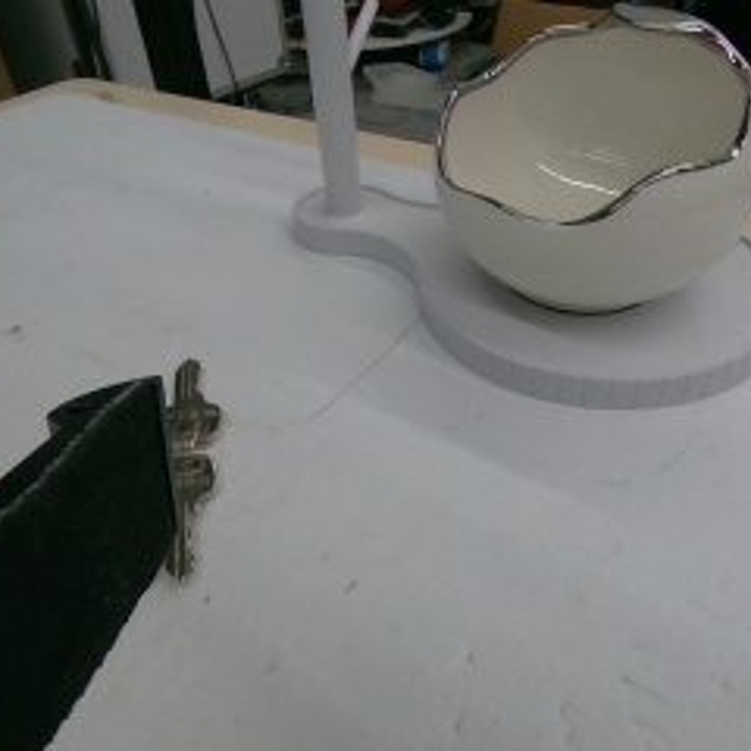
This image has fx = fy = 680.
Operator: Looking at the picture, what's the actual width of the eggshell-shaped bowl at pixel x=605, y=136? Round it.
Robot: roughly 0.12m
